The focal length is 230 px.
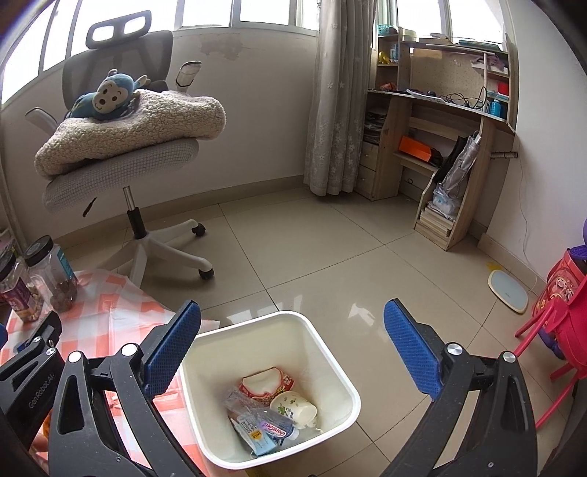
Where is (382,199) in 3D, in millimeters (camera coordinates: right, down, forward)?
(607, -279, 1450)

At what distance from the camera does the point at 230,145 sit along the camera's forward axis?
119.0 centimetres

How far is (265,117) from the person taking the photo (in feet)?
3.90

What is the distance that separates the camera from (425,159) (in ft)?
3.70

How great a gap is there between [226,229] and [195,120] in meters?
0.67

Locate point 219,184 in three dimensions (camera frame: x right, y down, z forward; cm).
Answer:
(-44.1, -33.2, 127.9)

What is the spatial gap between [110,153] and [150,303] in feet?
1.19

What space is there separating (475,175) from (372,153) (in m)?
0.65

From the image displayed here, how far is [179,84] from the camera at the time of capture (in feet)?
1.88

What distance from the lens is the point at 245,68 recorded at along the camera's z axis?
96.8 cm

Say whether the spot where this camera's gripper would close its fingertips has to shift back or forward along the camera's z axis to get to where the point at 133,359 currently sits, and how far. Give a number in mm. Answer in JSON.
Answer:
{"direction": "back", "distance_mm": 72}

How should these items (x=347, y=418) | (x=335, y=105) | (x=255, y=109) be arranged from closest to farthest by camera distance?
(x=347, y=418) → (x=335, y=105) → (x=255, y=109)

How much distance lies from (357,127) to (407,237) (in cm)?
68.9

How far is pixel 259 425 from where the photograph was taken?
355 millimetres

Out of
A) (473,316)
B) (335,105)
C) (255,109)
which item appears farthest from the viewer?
(255,109)

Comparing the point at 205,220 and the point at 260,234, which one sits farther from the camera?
the point at 205,220

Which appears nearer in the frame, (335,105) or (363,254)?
(363,254)

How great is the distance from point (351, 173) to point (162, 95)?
3.723ft

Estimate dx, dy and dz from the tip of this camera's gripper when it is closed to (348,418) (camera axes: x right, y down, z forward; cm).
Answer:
(7.1, 19.8, 9.4)

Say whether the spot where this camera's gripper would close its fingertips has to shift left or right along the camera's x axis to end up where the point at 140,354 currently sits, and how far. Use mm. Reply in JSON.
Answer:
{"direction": "left", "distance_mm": 58}

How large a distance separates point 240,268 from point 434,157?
1.23 m

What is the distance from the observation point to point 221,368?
0.37 m

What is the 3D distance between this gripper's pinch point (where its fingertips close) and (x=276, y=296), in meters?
0.64

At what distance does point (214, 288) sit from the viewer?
0.76 m

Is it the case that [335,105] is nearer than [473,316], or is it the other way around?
[473,316]

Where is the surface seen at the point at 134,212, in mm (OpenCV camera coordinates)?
(-572, -98, 665)

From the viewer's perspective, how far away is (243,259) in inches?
35.52
